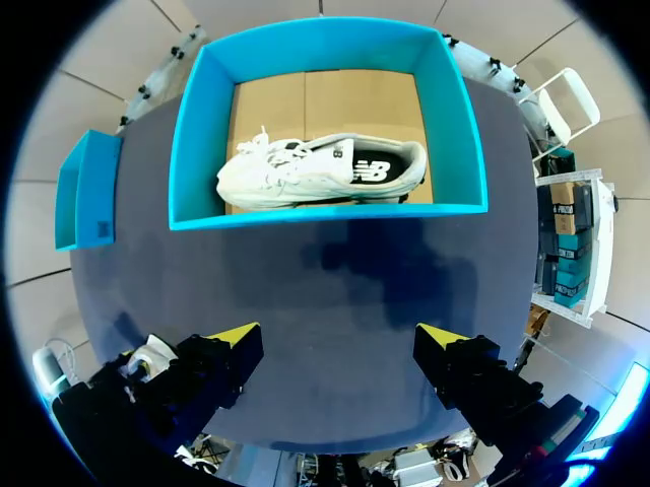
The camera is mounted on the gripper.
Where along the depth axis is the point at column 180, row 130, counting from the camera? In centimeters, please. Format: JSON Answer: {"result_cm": 18.3}
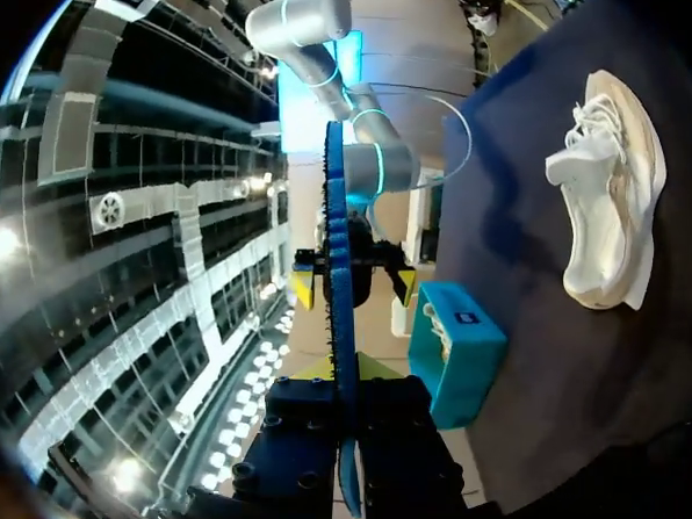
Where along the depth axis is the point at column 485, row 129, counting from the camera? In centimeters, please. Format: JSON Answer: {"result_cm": 53.7}
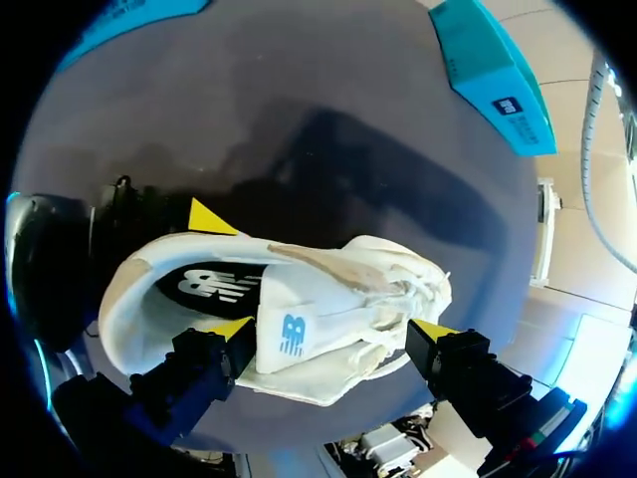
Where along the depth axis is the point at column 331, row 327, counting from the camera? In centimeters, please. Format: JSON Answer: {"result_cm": 10.9}
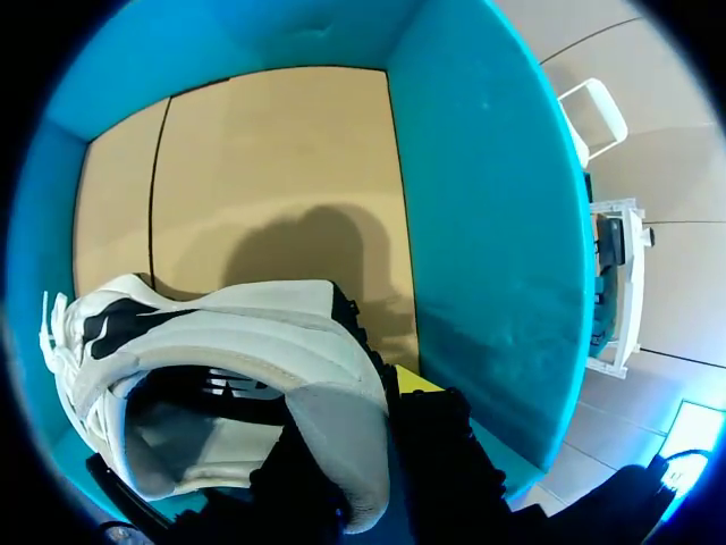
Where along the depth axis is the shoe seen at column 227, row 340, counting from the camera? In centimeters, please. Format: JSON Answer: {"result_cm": 6.9}
